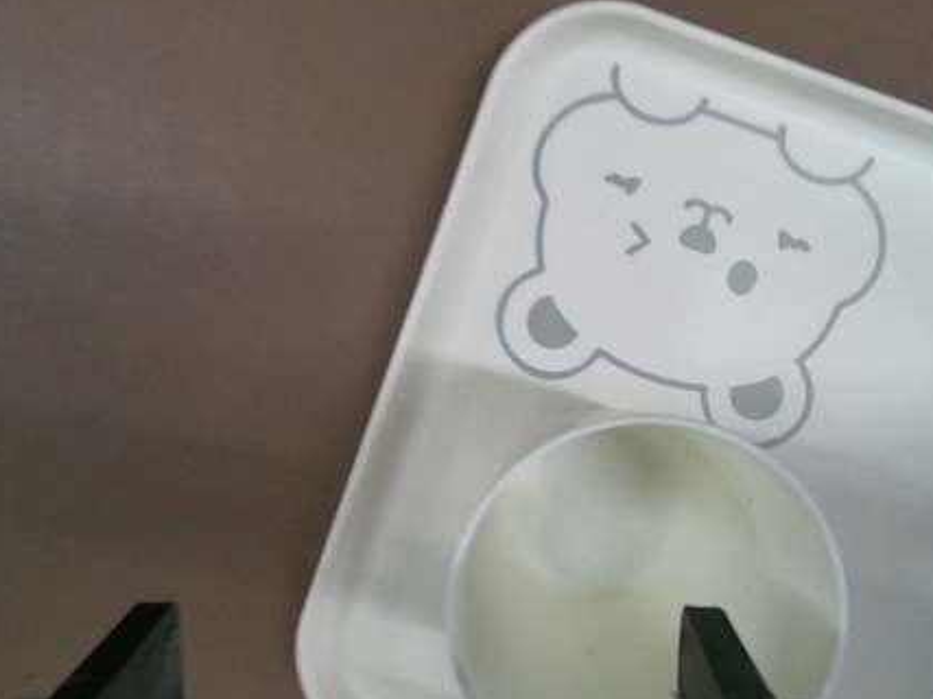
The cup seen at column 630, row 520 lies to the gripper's right.
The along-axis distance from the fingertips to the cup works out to three inches.
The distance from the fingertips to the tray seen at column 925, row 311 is seven inches.
